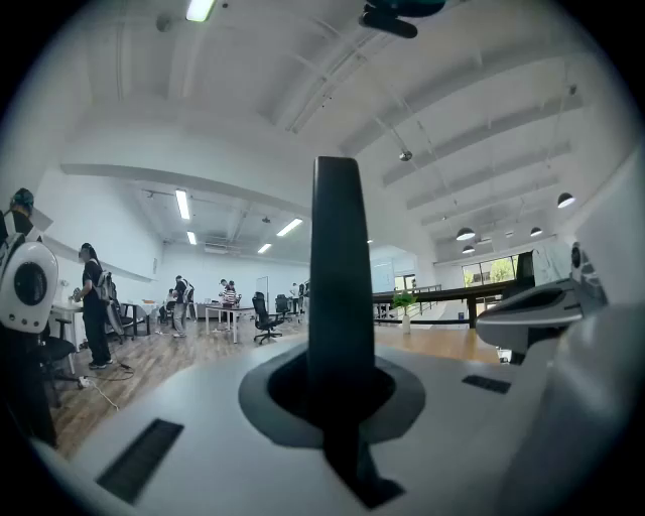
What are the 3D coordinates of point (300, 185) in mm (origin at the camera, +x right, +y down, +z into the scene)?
(-290, -976, 1891)

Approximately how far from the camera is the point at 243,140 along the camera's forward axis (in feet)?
4.761

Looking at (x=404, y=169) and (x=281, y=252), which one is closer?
(x=404, y=169)

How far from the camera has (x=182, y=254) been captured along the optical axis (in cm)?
412.6

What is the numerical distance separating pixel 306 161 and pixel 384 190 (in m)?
2.418

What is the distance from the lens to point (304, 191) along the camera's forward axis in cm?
191.6

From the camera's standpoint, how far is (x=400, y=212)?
4.057m

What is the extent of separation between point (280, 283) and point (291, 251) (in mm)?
1358

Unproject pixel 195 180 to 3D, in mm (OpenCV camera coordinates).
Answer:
(-1257, -775, 1137)

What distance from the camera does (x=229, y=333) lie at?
329.9 centimetres

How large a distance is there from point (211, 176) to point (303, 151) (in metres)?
1.437

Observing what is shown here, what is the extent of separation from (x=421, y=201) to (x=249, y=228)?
550.5 cm

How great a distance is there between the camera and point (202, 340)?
2.548 metres

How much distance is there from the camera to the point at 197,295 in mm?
4210

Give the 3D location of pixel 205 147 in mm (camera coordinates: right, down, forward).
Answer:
(-1254, -1195, 1158)

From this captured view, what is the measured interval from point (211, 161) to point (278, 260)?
499.8 cm

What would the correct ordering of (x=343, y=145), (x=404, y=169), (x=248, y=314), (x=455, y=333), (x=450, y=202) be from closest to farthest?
(x=455, y=333)
(x=343, y=145)
(x=404, y=169)
(x=450, y=202)
(x=248, y=314)

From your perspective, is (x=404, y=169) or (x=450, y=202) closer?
(x=404, y=169)

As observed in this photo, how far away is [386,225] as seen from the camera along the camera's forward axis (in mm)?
3304

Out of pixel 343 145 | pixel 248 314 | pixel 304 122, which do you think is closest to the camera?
pixel 304 122

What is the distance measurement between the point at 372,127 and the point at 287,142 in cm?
144.2

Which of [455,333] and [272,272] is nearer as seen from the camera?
[455,333]

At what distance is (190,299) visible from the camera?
3.193m
